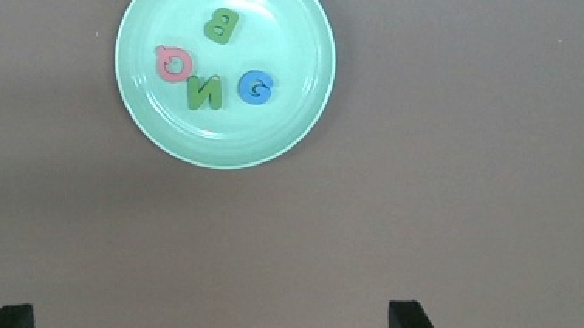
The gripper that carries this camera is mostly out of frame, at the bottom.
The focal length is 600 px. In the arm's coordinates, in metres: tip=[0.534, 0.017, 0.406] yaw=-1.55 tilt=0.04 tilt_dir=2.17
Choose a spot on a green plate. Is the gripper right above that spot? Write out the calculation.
Green plate: pixel (225, 39)
Spot straight below the gripper: (251, 99)
Offset right in the image ≈ -0.024 m
Offset up in the image ≈ 0.057 m
Image right, in the arm's axes = (cos(yaw), sin(yaw)) = (cos(-1.55), sin(-1.55)) = (0.021, -1.000)
Image up, in the arm's axes = (-sin(yaw), cos(yaw)) = (1.000, 0.021)
Move = offset right × image right + offset up × image up = -0.024 × (0.021, -1.000) + 0.057 × (1.000, 0.021) = (0.056, 0.025) m
Goal = tip + move = (0.534, 0.017) + (0.056, 0.025) = (0.590, 0.042) m
Distance to move = √(0.056² + 0.025²) = 0.061 m
Lined up (within 0.02 m)? 0.061 ≥ 0.02, so no
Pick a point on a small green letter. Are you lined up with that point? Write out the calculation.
Small green letter: pixel (202, 92)
Spot straight below the gripper: (251, 99)
Offset right in the image ≈ -0.046 m
Offset up in the image ≈ 0.007 m
Image right, in the arm's axes = (cos(yaw), sin(yaw)) = (cos(-1.55), sin(-1.55)) = (0.021, -1.000)
Image up, in the arm's axes = (-sin(yaw), cos(yaw)) = (1.000, 0.021)
Move = offset right × image right + offset up × image up = -0.046 × (0.021, -1.000) + 0.007 × (1.000, 0.021) = (0.006, 0.046) m
Goal = tip + move = (0.534, 0.017) + (0.006, 0.046) = (0.540, 0.063) m
Distance to move = √(0.006² + 0.046²) = 0.046 m
Lined up (within 0.02 m)? 0.046 ≥ 0.02, so no
